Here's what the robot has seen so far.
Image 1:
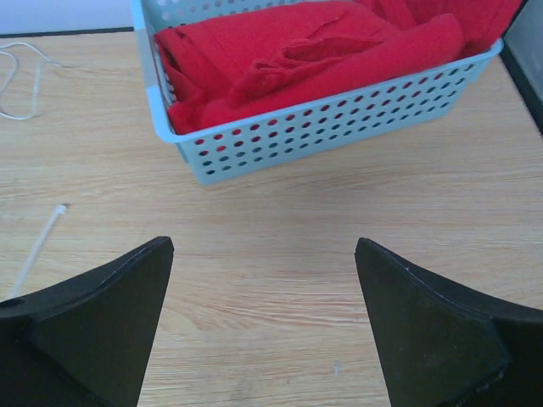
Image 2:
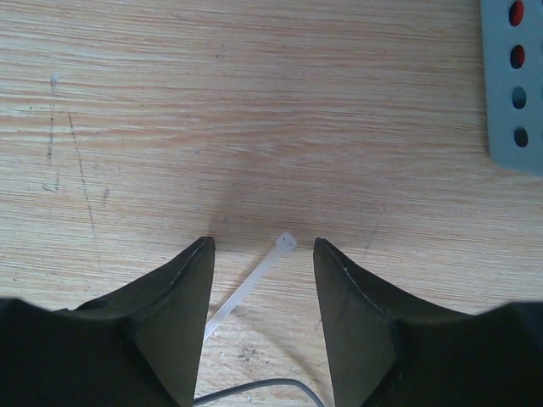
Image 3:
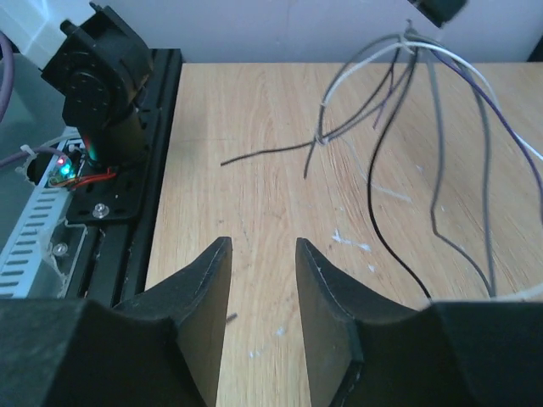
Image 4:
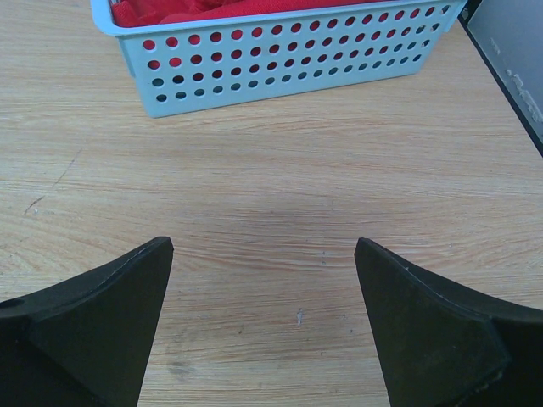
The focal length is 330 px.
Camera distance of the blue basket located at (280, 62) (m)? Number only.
0.263
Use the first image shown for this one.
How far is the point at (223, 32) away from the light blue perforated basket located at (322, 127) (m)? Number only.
0.147
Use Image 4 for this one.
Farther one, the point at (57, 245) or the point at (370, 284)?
point at (57, 245)
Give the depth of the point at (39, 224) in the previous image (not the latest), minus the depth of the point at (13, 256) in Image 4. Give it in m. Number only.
0.115
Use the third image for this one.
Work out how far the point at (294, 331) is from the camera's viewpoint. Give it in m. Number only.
0.271
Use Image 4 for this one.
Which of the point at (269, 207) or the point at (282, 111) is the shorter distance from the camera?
point at (269, 207)
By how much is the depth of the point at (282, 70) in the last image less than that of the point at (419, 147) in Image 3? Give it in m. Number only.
0.172
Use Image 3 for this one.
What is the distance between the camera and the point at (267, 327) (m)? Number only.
0.272
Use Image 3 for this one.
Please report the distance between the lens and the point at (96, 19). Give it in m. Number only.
0.293
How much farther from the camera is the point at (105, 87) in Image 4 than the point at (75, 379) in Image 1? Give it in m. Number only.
0.212
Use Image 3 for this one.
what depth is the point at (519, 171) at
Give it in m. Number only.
0.418
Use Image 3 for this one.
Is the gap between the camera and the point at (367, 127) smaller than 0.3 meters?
No
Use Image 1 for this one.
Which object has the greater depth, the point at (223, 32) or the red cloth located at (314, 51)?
point at (223, 32)
